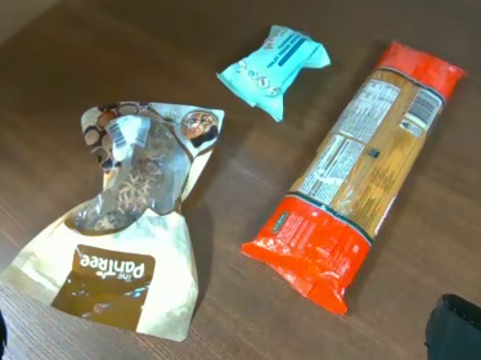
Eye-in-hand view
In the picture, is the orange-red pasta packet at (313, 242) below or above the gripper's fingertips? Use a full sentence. In the picture, the orange-red pasta packet at (313, 242) is above the gripper's fingertips.
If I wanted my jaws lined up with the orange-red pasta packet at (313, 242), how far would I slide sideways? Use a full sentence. The lateral move that lines the hand up with the orange-red pasta packet at (313, 242) is 2.8 inches to the right.
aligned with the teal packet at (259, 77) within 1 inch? no
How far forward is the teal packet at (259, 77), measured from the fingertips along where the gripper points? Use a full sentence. For the fingertips to be even with the teal packet at (259, 77), the arm must advance 13.9 inches.
